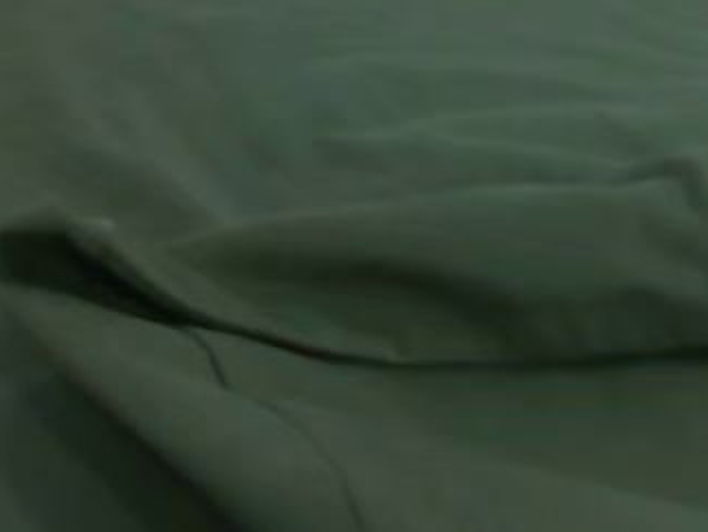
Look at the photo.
Q1. Find the distance between pixel (x=640, y=161) and pixel (x=34, y=262). Answer in cm.
A1. 19.0 centimeters

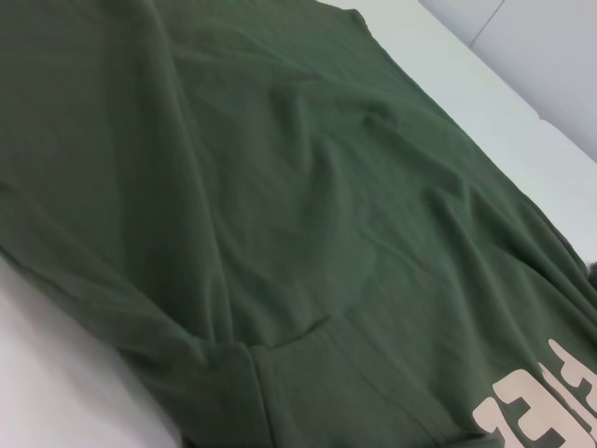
Q2. Find the distance between pixel (x=170, y=423) and pixel (x=347, y=213). Answer in cm.
A2. 17.9 centimeters

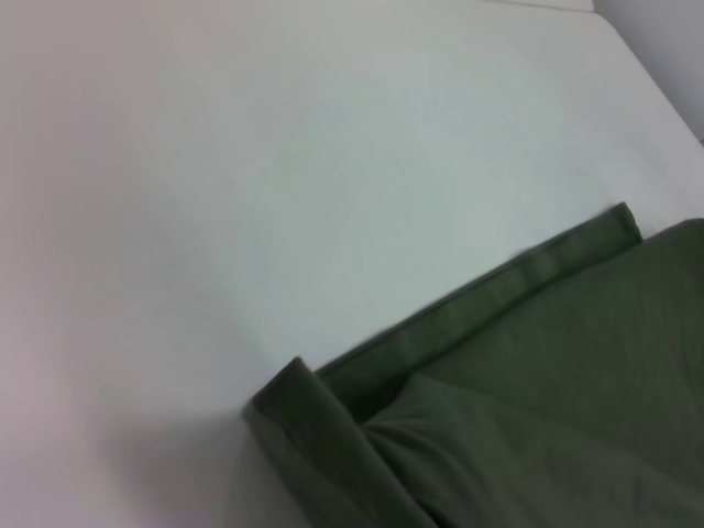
Q3. Find the distance between pixel (x=155, y=268) and pixel (x=274, y=187). Answer in cm.
A3. 9.2 centimeters

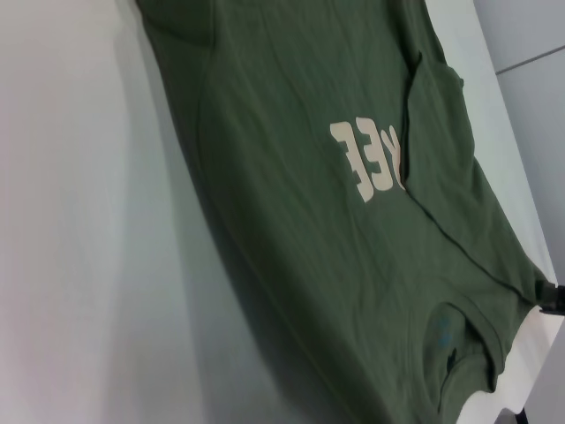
Q4. Find the distance between pixel (x=405, y=68) and pixel (x=177, y=144). Answer in cm.
A4. 31.3 centimeters

